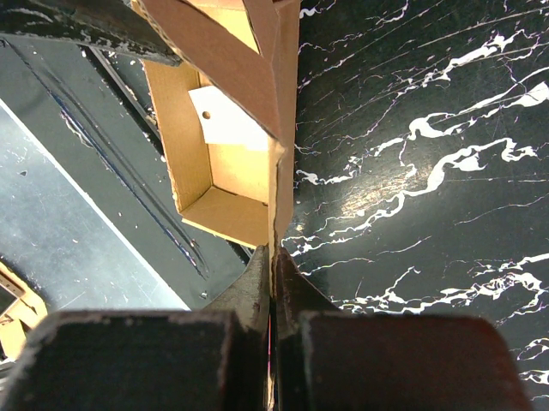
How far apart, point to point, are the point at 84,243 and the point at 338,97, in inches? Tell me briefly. The point at 338,97 lies at a distance from the point at 84,243 of about 14.3 in.
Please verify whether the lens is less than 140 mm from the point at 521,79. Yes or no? no
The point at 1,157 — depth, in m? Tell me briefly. Looking through the camera, the point at 1,157 is about 0.385 m away.
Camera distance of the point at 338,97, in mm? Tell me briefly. The point at 338,97 appears at a camera distance of 267 mm.
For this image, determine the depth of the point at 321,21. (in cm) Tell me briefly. The depth of the point at 321,21 is 24.3 cm.
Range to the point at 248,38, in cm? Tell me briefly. The point at 248,38 appears at a camera distance of 23.8 cm.
